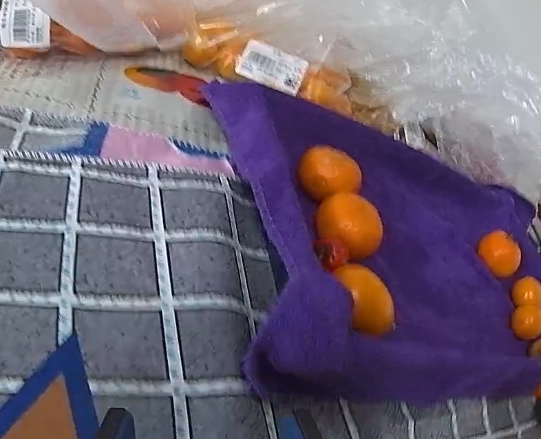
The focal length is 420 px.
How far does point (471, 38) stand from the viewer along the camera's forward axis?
0.43 meters

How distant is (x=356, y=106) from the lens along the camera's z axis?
402 mm

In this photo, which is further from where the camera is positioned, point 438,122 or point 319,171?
point 438,122

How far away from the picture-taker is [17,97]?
225 millimetres

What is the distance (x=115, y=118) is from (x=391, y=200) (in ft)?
0.72

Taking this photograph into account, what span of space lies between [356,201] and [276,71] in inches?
6.73

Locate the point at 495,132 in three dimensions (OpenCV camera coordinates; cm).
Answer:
(24.4, -10.5, 40.9)

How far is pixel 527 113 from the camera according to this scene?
0.38m

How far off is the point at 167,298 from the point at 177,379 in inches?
1.48

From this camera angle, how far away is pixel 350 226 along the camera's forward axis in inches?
9.27

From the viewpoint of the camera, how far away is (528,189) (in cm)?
55.3

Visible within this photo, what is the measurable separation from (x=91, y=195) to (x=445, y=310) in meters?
0.24

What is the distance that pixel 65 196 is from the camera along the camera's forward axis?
19.0 centimetres

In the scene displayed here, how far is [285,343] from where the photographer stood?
0.16 metres

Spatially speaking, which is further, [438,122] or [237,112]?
[438,122]

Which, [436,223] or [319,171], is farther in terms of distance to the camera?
[436,223]

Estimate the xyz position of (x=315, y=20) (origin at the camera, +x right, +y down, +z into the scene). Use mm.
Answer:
(47, -188, 365)

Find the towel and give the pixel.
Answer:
(423, 275)
